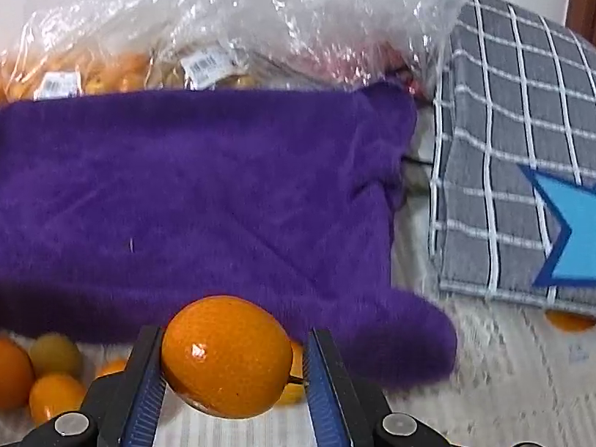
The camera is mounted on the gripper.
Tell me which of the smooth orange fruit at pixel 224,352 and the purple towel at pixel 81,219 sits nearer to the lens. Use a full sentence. Between the smooth orange fruit at pixel 224,352 and the purple towel at pixel 81,219, the one that comes first in depth is the smooth orange fruit.
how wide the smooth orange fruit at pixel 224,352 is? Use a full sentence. The smooth orange fruit at pixel 224,352 is approximately 3 centimetres in width.
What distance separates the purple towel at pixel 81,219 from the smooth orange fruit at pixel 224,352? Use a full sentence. The real-world distance between the purple towel at pixel 81,219 and the smooth orange fruit at pixel 224,352 is approximately 24 centimetres.
